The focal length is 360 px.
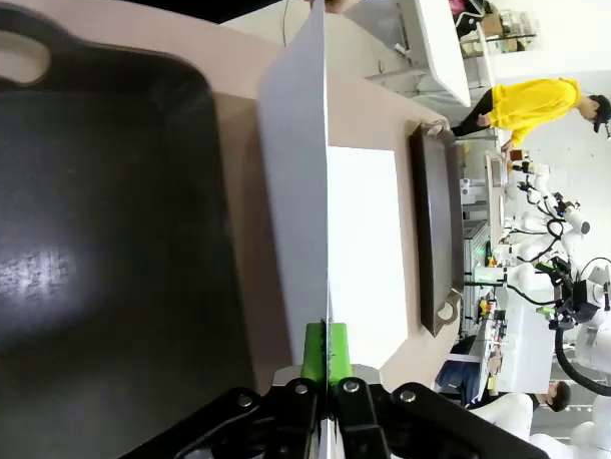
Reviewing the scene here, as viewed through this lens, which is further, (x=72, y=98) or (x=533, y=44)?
(x=533, y=44)

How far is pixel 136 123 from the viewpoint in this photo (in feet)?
0.635

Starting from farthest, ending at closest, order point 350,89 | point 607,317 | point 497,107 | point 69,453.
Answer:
point 497,107
point 607,317
point 350,89
point 69,453

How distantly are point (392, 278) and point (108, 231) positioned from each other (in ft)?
1.369

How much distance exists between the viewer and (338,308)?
38.4 cm

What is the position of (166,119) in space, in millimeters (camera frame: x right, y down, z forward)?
(-87, -69, 209)

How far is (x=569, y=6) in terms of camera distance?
2.857 metres

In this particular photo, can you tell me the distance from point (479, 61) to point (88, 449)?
4.335 meters

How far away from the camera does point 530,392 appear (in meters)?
1.977

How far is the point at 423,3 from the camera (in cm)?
86.8

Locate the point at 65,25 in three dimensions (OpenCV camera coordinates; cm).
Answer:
(-13.5, -11.6, 14.8)

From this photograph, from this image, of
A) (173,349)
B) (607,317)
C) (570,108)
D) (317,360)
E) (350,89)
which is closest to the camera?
(317,360)

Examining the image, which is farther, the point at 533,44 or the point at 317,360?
the point at 533,44

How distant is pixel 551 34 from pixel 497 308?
3300 mm

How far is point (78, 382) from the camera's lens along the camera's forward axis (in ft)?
0.511

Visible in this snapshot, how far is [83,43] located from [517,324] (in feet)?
9.377

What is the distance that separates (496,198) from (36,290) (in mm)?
2492

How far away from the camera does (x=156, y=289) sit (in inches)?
8.05

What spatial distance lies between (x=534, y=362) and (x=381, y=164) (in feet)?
7.875

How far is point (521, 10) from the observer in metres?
3.302

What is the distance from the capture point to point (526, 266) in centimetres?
223.0

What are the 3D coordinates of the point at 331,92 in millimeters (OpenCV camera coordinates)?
(28, -154, 387)

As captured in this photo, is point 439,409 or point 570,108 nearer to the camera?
point 439,409
